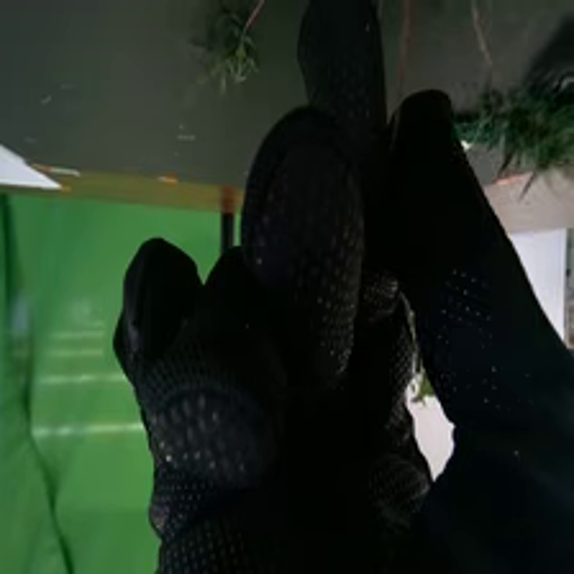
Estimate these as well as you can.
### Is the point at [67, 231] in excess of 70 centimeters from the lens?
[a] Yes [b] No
[a]

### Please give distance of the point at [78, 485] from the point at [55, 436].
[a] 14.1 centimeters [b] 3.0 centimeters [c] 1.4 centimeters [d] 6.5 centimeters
[a]

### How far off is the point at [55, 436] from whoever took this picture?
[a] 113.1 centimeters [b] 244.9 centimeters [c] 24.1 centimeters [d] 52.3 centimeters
[a]

